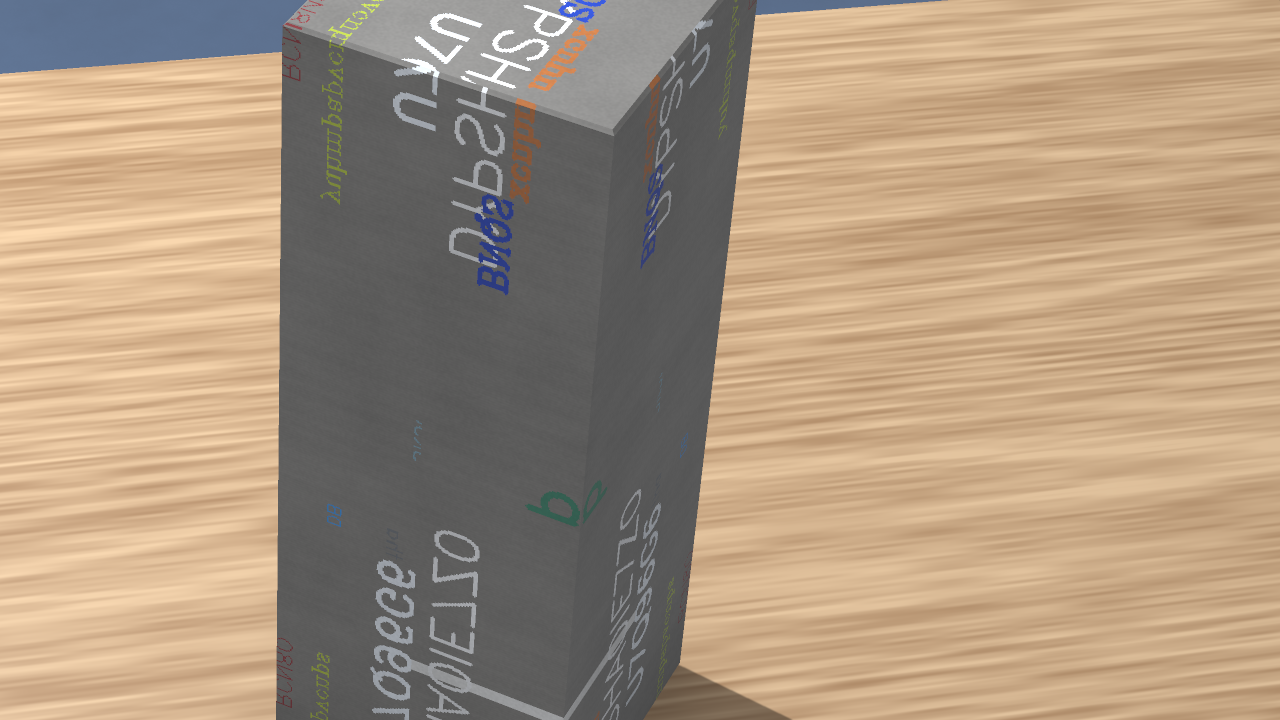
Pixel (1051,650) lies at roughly 33.2 in from the camera.
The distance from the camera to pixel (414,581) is 29.2 in.
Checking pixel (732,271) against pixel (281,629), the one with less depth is pixel (281,629).
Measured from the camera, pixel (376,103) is 26.2 in away.
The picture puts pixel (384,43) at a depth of 26.0 in.
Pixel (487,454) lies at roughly 27.9 in from the camera.
